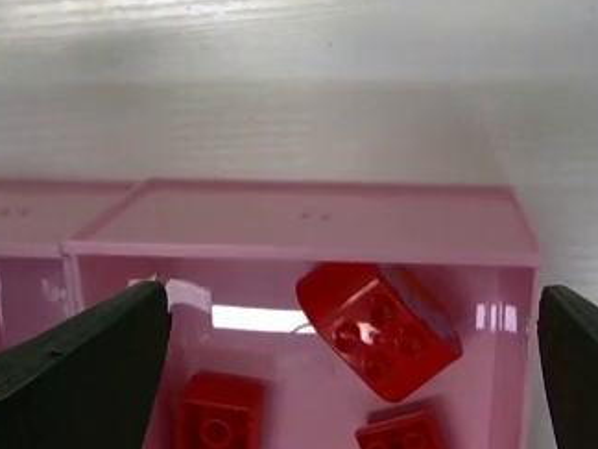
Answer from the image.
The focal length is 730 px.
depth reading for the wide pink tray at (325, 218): 253 millimeters
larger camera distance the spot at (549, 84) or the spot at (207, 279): the spot at (207, 279)
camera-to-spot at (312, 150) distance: 287 millimeters
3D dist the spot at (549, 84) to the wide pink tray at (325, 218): 99 millimeters
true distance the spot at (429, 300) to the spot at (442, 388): 46 millimeters
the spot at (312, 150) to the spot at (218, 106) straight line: 40 millimeters
